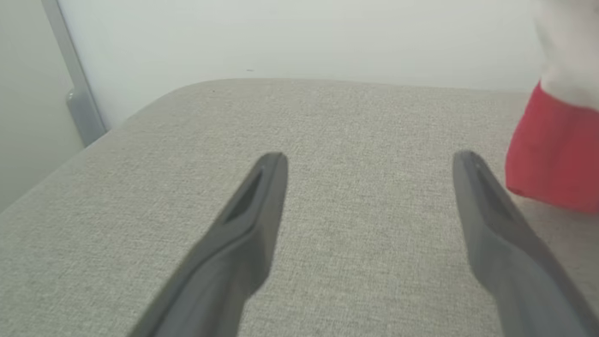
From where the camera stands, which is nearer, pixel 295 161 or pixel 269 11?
pixel 295 161

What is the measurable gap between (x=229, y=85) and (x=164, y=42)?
28.1cm

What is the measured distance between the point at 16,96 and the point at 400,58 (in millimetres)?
617

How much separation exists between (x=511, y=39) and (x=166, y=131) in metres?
0.47

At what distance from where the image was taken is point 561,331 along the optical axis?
5.6cm

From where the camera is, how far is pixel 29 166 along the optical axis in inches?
31.61

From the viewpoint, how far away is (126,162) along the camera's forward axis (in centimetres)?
40.0

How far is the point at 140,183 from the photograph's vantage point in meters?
0.37

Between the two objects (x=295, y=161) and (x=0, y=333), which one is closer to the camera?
(x=0, y=333)

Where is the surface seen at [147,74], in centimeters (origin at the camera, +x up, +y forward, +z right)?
(17.2, 81.0, -26.9)

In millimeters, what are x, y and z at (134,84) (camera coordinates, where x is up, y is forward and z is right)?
(157, 836, -301)

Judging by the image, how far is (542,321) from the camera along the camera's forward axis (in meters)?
0.06

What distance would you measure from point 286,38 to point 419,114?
0.34 metres

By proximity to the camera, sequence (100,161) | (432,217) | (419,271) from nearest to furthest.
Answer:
(419,271) < (432,217) < (100,161)

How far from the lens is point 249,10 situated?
2.190 ft

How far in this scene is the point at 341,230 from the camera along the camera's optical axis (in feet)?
0.92

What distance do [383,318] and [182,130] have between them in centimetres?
28.5

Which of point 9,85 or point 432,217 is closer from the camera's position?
point 432,217

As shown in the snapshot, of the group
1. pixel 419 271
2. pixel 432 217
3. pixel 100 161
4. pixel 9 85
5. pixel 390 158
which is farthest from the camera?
pixel 9 85

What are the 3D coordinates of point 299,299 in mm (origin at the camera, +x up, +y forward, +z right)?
(-73, 246, 1)

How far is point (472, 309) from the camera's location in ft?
0.72

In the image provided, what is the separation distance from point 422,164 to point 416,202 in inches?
1.83

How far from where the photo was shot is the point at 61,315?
0.892 ft
